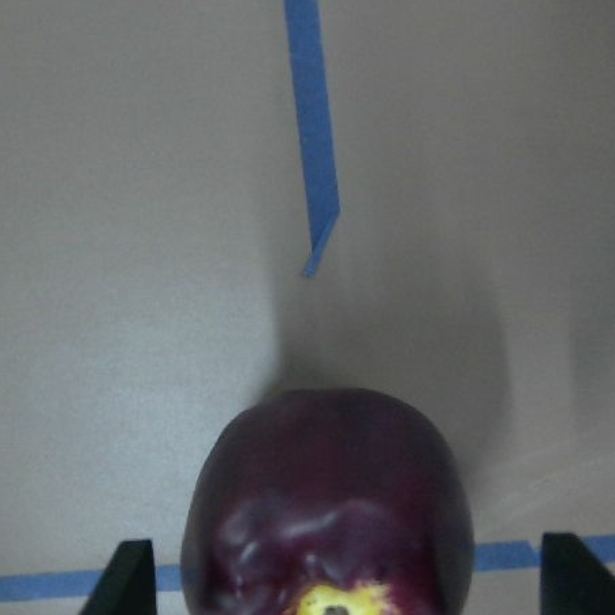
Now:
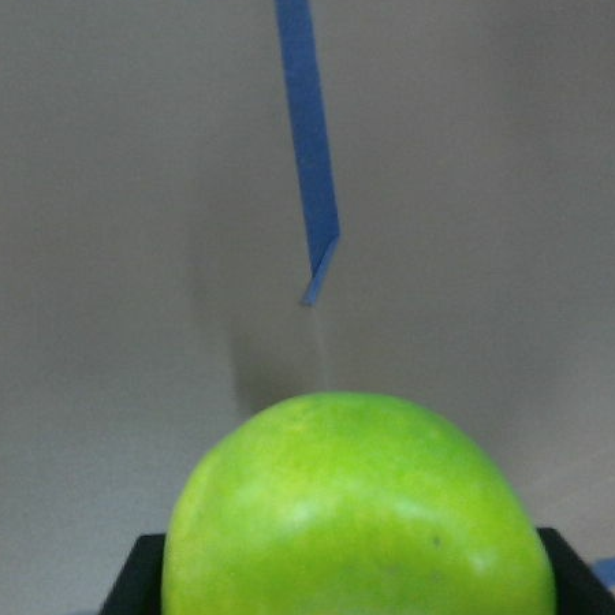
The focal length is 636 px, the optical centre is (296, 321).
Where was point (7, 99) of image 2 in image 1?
out of view
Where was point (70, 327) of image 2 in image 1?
[155, 246]
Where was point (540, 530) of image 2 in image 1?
on the gripper
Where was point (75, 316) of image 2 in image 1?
[161, 234]
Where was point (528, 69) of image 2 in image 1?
out of view
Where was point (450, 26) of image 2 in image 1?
out of view
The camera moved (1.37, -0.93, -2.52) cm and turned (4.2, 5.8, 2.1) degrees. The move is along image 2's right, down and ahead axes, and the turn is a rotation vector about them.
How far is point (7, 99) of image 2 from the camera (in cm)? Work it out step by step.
Match in image 1: out of view, so can't triangulate
Estimated depth ~ 21.5 cm
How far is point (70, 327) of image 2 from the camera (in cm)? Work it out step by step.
Match in image 1: (155, 246)
Lens distortion: small
With the camera's turn undone = (155, 246) rotated by (-4.2, -5.8, -2.1) degrees = (85, 298)
Shift in y = 298 - 327 = -29 px
Pixels from centre = 298 - 321 = -23 px
Depth = (focal length * move down - pixels from centre * move ahead) / shift = (636 * (-0.93) - (-23) * (-2.52)) / (-29) = (-591.48 - 57.96) / (-29) = -649.44 / (-29) = 22.4 cm
